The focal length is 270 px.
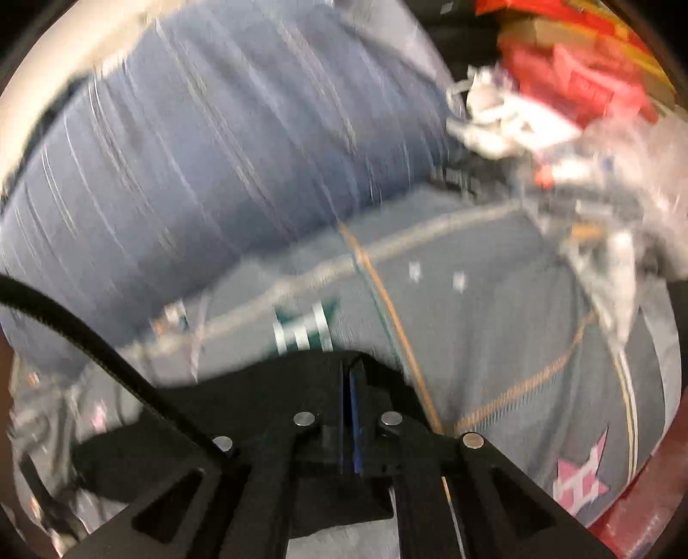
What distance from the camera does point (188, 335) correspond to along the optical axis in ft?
1.060

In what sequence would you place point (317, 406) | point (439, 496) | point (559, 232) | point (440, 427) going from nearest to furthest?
point (439, 496) → point (317, 406) → point (440, 427) → point (559, 232)

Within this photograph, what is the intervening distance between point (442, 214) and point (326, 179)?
16.1 centimetres

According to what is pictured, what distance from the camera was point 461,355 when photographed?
0.199m

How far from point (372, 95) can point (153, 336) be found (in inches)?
19.47

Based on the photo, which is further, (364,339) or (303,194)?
(303,194)

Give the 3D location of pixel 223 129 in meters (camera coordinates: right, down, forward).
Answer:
(-0.150, -0.213, 0.268)

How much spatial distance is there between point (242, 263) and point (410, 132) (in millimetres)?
315

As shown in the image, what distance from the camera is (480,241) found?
256mm

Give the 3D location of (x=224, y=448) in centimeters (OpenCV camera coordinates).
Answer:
(-3.6, 4.8, 6.7)

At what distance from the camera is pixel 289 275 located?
31.8 centimetres

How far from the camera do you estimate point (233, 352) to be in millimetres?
270

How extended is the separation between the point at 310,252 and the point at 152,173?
258mm

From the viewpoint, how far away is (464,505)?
51 millimetres

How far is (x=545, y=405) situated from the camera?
0.494 feet

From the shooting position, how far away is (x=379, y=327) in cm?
23.7

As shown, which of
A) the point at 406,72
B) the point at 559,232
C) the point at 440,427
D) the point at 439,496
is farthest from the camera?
the point at 406,72

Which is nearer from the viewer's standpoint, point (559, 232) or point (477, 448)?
point (477, 448)

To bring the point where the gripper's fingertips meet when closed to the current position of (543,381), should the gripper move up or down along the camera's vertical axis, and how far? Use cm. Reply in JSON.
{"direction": "down", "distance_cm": 3.4}

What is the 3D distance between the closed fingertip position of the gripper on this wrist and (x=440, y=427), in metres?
0.109

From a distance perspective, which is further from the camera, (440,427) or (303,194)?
(303,194)

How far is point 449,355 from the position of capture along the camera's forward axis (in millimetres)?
202

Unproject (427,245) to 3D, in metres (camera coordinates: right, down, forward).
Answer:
(0.096, -0.054, 0.276)

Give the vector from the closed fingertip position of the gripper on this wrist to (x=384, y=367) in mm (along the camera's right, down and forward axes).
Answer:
(35, 23, 81)

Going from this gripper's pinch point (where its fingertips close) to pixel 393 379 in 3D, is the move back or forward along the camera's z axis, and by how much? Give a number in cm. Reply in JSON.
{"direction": "forward", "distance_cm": 7.4}

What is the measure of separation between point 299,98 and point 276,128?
0.050m

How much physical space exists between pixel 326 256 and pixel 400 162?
183mm
